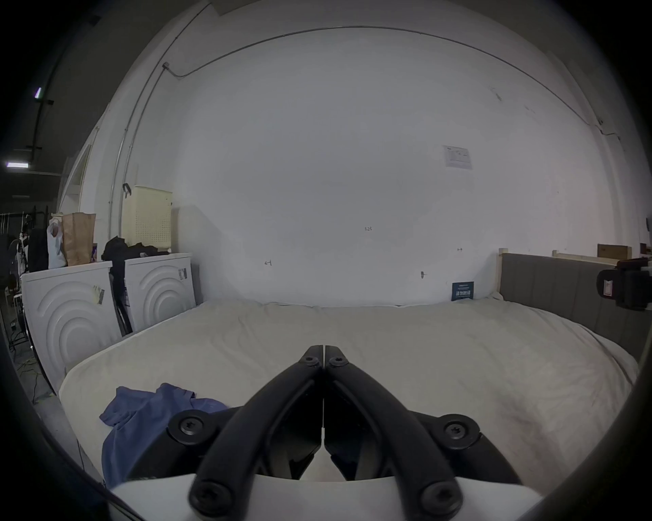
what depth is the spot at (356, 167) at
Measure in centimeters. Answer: Its depth is about 110.7 cm.
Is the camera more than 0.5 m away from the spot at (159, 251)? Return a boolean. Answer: True
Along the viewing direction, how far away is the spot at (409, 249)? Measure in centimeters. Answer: Estimated at 110.7 cm.
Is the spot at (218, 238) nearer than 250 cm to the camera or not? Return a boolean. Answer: True
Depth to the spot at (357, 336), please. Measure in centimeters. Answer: About 70.9 cm.
